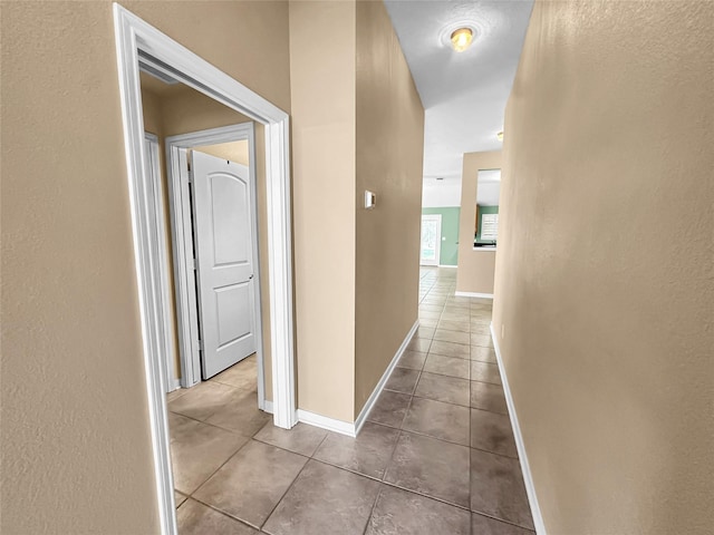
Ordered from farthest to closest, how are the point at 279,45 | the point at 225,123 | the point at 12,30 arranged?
the point at 225,123
the point at 279,45
the point at 12,30

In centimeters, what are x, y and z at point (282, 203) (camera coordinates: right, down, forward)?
(-46, -39, 183)

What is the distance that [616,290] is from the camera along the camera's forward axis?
79 centimetres

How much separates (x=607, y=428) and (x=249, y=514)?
155 centimetres

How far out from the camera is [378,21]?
6.61ft

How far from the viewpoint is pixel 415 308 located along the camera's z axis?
13.2ft

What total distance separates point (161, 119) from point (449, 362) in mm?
3417

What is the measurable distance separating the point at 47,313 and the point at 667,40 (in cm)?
159

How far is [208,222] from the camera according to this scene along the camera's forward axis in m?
2.62

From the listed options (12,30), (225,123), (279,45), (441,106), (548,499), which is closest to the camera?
(12,30)

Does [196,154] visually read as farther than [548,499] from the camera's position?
Yes

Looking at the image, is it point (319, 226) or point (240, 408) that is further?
point (240, 408)

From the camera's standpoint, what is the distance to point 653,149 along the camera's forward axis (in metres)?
0.65

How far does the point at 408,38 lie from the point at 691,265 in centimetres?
269

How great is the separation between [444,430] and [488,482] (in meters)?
0.44

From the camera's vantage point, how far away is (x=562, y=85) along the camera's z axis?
132cm

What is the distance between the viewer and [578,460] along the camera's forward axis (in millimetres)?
976

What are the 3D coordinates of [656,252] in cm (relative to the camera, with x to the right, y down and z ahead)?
(63, -3, 63)

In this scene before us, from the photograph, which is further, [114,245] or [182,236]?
[182,236]

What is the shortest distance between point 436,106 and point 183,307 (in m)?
3.60

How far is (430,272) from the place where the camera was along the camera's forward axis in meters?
10.3

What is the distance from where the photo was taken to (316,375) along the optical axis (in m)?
2.04

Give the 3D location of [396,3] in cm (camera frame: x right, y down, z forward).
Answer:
(28, -184, 208)
